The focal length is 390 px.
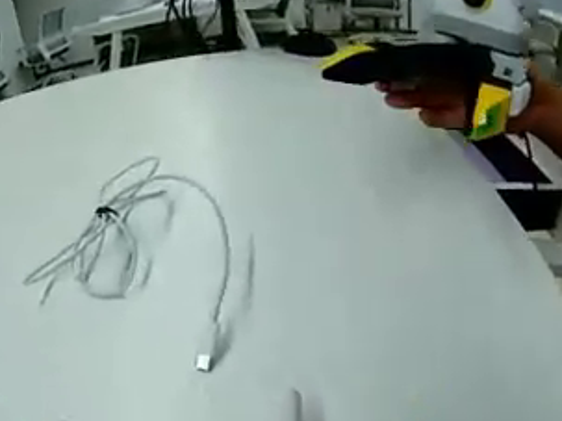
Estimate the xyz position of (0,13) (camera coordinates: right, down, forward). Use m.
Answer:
(-2.622, -2.082, 2.776)

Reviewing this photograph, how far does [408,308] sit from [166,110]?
378 millimetres

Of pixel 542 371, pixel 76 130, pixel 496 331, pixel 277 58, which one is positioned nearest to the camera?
pixel 542 371

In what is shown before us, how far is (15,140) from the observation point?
461mm

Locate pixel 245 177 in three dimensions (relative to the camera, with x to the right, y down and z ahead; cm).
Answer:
(-2.8, -2.7, 32.0)

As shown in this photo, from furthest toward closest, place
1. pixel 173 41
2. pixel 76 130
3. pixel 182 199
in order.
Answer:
pixel 173 41, pixel 76 130, pixel 182 199

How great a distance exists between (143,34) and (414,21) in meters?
3.39

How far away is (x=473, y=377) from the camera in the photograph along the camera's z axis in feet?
0.55

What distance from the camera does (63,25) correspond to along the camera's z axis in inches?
131.94

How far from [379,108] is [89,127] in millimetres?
352

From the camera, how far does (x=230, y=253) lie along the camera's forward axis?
24.8cm

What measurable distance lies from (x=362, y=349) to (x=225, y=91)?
0.40 metres

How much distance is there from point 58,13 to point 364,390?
174.55 inches

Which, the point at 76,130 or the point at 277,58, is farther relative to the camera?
the point at 277,58

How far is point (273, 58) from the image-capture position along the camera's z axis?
62.6 centimetres

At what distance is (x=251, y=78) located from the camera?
53.5cm

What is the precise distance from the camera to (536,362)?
6.66 inches

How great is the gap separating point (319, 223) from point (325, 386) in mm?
122

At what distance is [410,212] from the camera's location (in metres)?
0.28

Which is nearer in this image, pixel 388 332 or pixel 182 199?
pixel 388 332

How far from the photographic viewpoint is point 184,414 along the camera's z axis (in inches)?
6.25

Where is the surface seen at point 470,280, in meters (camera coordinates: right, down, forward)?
(0.118, 0.039, 0.219)

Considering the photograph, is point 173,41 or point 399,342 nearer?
point 399,342
